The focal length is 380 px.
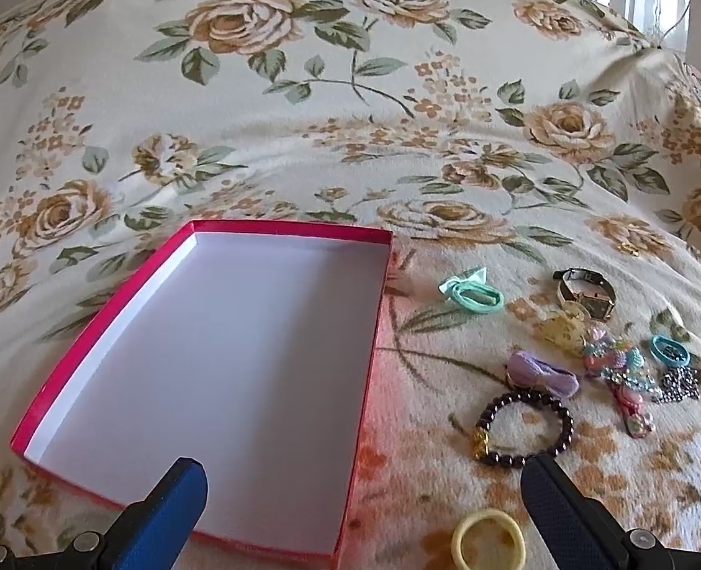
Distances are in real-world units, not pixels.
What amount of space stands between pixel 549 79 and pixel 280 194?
52.5 cm

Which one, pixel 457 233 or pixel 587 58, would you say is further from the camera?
pixel 587 58

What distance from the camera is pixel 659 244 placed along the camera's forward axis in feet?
1.270

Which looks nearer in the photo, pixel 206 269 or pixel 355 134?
pixel 206 269

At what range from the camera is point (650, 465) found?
0.164 metres

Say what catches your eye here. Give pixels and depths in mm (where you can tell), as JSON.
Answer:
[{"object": "mint hair tie", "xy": [471, 293]}, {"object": "dark bead bracelet", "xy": [524, 428]}, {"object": "yellow hair tie", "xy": [488, 546]}, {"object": "purple clip", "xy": [542, 374], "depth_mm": 215}, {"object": "gold watch", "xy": [586, 293], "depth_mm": 297}, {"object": "shallow red box", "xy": [210, 372], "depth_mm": 247}]

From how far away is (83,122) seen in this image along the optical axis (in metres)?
0.455

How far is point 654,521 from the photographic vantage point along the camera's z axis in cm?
13.4

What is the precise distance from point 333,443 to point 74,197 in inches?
21.46

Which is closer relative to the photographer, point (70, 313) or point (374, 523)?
point (374, 523)

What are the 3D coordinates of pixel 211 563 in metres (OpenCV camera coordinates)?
(-0.071, 0.133, 0.146)

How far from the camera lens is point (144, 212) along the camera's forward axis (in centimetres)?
47.6

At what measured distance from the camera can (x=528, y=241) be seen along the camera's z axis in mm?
367

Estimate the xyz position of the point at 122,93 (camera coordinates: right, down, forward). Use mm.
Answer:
(-342, -307, 461)

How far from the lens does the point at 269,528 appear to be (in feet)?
0.535

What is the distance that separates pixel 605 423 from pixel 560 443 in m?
0.041

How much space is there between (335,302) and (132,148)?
429mm

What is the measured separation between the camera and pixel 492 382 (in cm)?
23.4
